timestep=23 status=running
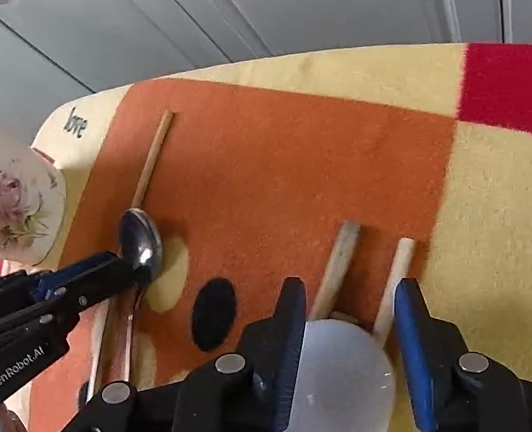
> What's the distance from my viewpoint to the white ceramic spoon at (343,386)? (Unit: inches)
approx. 5.0 inches
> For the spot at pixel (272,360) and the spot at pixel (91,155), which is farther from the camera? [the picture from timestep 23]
the spot at pixel (91,155)
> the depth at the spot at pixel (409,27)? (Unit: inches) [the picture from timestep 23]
approx. 17.3 inches
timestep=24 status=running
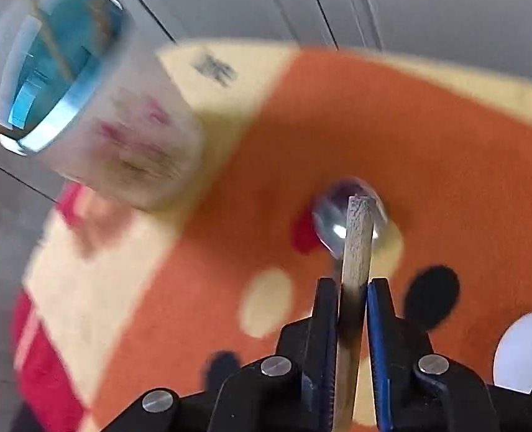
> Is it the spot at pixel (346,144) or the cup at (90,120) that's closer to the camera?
the cup at (90,120)
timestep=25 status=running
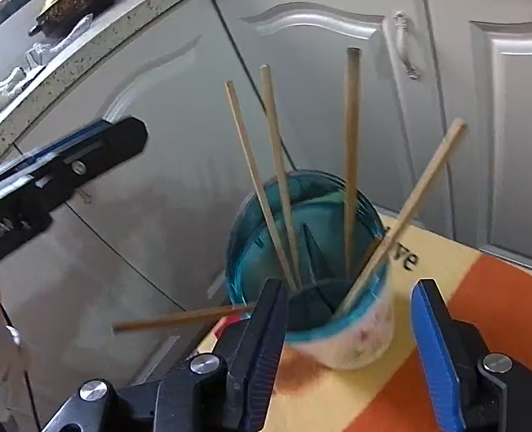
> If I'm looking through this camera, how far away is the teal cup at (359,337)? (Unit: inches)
approx. 9.9 inches
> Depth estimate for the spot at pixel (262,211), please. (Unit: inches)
approx. 11.7 inches
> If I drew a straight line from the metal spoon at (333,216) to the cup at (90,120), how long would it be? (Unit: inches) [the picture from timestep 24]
approx. 5.8 inches
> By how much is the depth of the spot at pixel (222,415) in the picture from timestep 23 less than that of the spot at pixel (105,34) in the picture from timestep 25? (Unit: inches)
19.0 inches
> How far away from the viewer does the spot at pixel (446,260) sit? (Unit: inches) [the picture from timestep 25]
approx. 13.4 inches
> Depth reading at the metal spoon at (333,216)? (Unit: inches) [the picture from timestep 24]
approx. 7.8 inches
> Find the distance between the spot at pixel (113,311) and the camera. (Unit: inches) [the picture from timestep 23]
approx. 8.8 inches
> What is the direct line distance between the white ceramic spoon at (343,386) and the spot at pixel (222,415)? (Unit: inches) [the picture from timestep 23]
approx. 2.9 inches
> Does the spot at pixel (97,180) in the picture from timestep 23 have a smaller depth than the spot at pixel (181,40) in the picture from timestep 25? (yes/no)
yes
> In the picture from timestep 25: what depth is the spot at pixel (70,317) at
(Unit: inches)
approx. 27.8 inches
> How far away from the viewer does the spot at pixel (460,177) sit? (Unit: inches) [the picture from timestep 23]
approx. 5.5 inches
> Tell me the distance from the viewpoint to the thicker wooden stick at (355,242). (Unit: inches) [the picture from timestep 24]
approx. 4.5 inches
